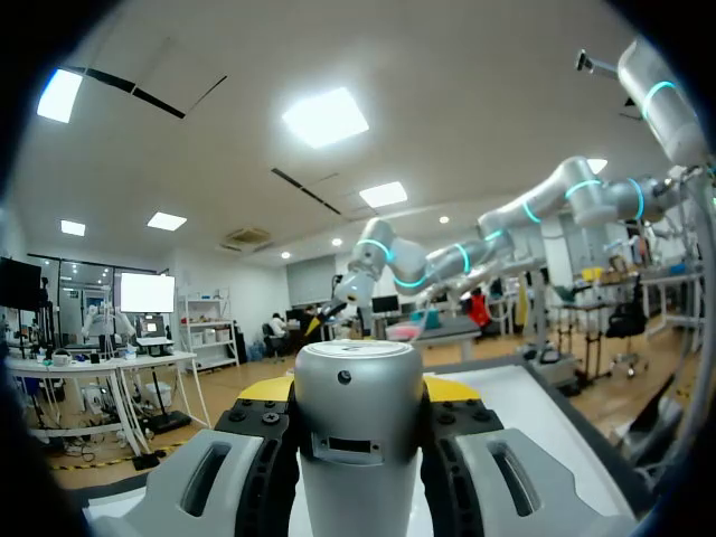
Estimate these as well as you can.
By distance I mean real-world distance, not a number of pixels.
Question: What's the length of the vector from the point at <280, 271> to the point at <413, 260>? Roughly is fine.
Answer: 629 cm.

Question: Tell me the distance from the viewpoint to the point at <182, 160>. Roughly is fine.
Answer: 172 cm.

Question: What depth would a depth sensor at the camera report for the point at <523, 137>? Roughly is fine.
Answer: 198 cm.

